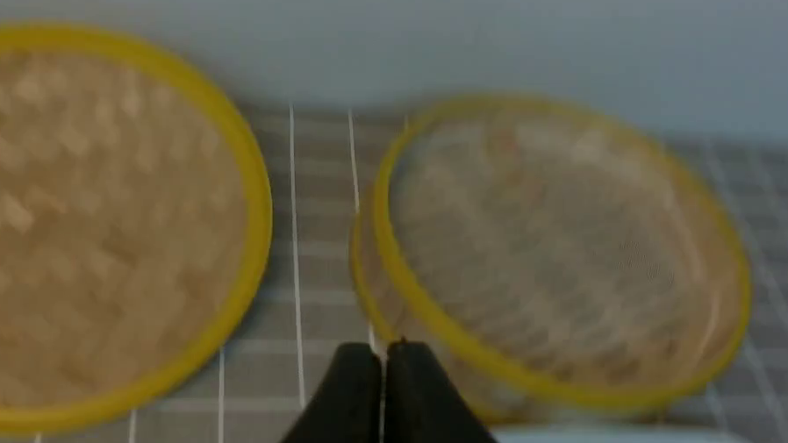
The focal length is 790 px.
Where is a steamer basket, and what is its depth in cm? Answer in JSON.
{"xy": [547, 254], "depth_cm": 49.5}
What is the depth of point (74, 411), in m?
0.39
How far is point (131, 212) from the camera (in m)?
0.43
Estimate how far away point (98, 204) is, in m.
0.43
